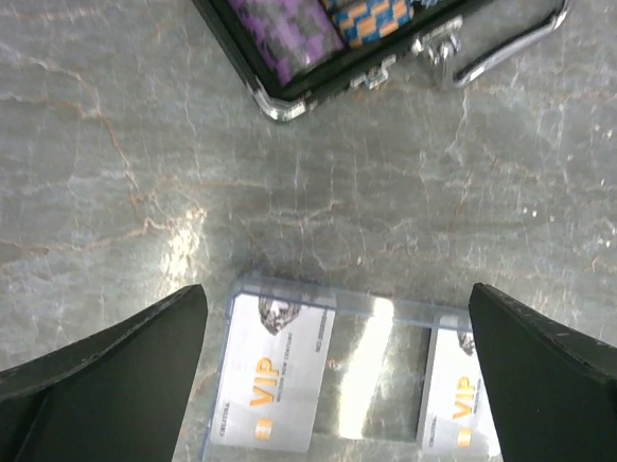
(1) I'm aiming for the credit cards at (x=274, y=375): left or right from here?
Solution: left
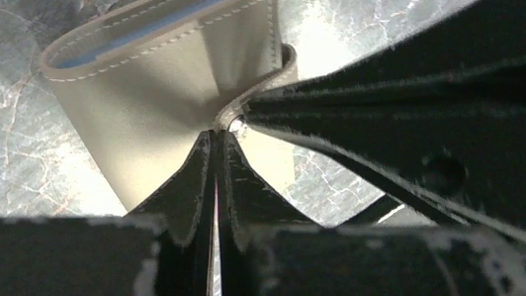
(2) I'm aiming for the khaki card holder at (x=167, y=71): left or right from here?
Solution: left
